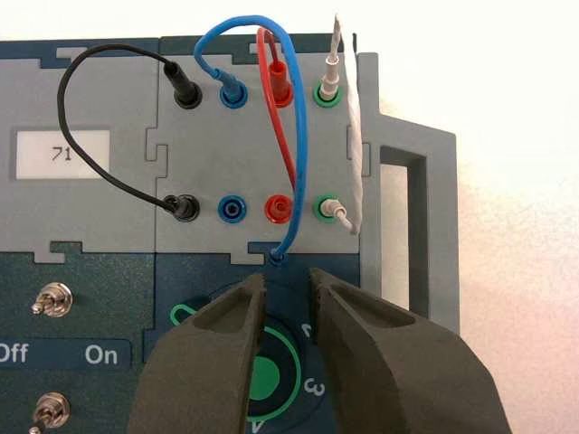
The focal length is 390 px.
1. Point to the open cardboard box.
I can't tell, because I don't see any open cardboard box.
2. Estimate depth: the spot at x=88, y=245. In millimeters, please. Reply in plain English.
Depth: 185 millimeters.
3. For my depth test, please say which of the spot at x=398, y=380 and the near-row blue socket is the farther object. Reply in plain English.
The near-row blue socket is the farther one.
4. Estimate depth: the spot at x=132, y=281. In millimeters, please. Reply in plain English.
Approximately 185 millimeters.
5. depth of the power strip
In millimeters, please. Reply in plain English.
I don't see the power strip anywhere in the frame.
